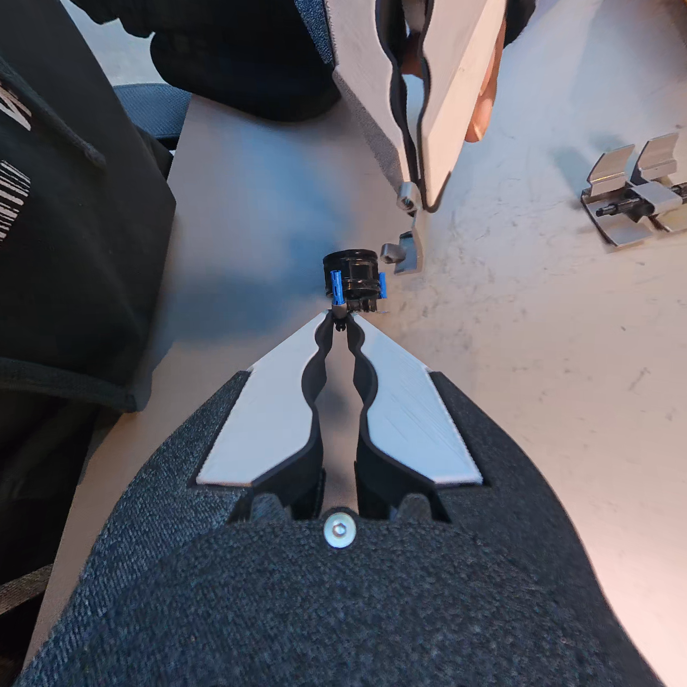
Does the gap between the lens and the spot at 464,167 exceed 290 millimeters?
No.
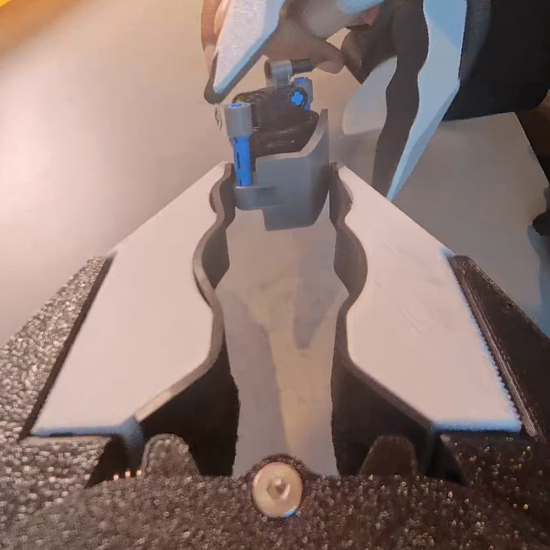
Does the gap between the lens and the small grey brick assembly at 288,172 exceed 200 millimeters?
No.
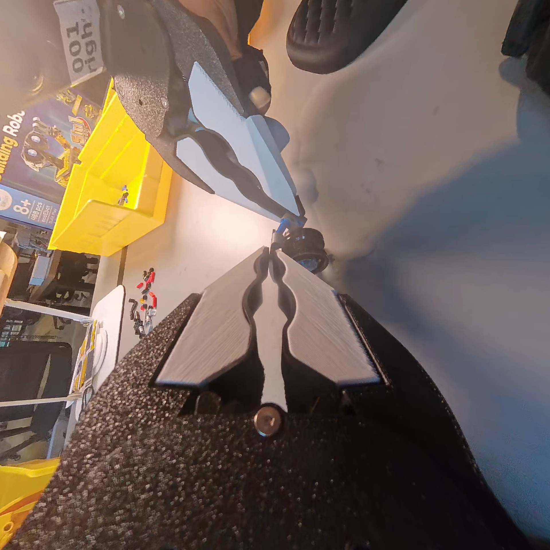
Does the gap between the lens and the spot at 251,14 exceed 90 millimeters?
Yes.
